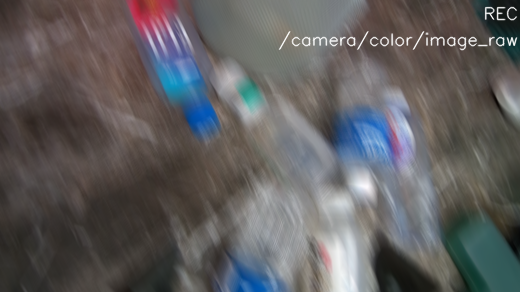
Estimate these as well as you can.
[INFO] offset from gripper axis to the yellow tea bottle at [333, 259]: Right: 57 millimetres / down: 90 millimetres.
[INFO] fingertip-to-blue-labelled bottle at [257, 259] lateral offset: Left: 14 millimetres.
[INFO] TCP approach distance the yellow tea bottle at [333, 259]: 54 millimetres.
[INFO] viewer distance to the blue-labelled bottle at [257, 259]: 176 millimetres.
